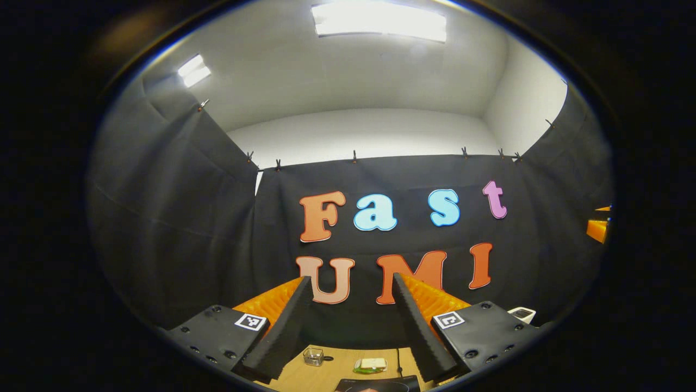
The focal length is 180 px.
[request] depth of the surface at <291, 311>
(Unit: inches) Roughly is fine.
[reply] 3
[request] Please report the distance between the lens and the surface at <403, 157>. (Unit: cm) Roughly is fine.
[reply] 104
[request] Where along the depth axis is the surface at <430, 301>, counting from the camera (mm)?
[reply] 86
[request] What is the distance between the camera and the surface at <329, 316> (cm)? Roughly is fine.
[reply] 63
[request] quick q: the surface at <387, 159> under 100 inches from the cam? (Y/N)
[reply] Y
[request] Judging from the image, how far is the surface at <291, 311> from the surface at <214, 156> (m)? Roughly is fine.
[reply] 0.86
